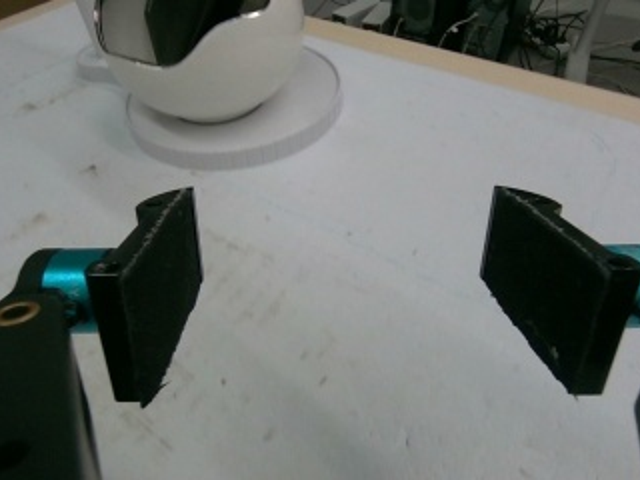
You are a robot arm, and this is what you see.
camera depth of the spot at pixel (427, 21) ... 142.8 cm.
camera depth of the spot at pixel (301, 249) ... 23.9 cm.
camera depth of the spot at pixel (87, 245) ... 24.7 cm.
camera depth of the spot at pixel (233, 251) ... 24.0 cm.
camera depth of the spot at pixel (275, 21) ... 25.0 cm.
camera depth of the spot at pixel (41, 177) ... 29.2 cm.
